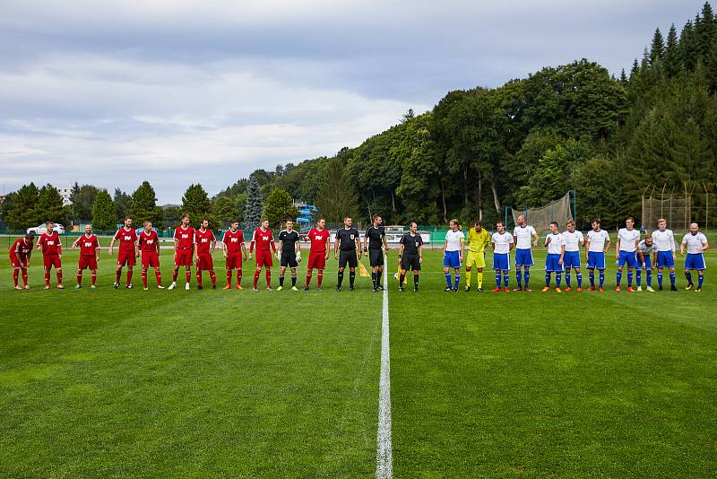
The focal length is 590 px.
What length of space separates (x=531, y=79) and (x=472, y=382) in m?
69.9

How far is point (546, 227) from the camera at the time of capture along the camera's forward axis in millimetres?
46469

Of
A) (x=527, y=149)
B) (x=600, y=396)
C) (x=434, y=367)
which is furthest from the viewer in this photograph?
(x=527, y=149)

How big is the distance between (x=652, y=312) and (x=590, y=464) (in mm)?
8682

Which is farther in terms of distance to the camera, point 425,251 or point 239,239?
point 425,251

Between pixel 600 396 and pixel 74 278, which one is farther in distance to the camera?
pixel 74 278

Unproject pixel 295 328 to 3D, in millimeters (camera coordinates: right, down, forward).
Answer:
(-1074, 1516, 10062)

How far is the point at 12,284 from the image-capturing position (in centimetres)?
1830

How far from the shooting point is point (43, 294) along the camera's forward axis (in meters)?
15.4

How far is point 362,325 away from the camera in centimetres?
1043

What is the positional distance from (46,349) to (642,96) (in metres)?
76.6

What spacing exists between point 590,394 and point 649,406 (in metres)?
0.59

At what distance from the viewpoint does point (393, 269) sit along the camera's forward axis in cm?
2516

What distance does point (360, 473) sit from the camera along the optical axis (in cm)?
422

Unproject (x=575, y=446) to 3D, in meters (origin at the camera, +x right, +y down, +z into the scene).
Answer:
(1.72, 1.64, 4.70)

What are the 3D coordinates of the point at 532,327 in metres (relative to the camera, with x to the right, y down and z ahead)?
(2.97, 1.51, 10.09)

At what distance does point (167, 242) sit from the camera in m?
63.3

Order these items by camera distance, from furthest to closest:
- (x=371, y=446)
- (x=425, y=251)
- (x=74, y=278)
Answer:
(x=425, y=251)
(x=74, y=278)
(x=371, y=446)

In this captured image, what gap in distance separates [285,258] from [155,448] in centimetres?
1157

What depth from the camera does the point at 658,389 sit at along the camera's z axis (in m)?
6.27

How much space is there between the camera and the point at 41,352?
8.28m

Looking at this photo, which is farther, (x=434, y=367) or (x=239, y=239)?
(x=239, y=239)

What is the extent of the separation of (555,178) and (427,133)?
74.2ft
